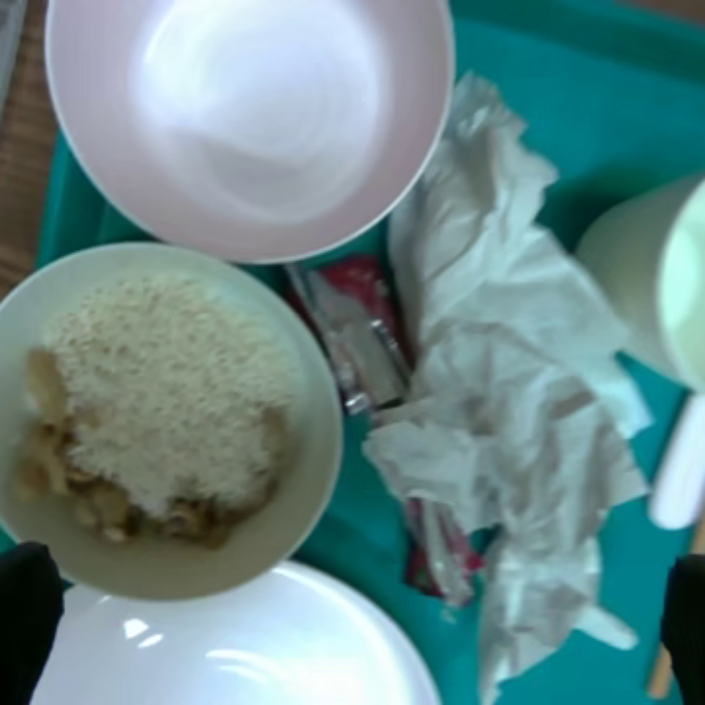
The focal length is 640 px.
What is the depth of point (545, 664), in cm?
27.9
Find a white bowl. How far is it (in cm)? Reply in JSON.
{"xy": [151, 568], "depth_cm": 22.0}
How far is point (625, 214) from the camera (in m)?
0.207
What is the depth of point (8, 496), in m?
0.207
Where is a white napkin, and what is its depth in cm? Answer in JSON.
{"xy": [500, 443], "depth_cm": 18.3}
